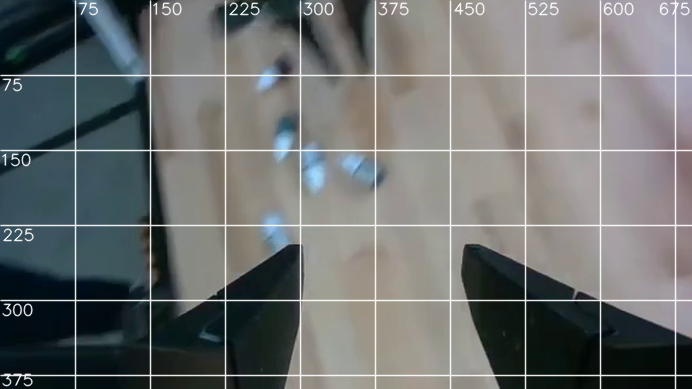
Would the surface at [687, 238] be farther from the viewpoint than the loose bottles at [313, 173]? nope
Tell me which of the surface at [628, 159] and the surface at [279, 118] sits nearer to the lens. the surface at [628, 159]
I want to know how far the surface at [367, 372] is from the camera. 338mm
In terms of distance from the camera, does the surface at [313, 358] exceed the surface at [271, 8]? yep
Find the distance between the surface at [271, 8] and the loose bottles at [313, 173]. 157mm
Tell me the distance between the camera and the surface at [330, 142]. 405mm
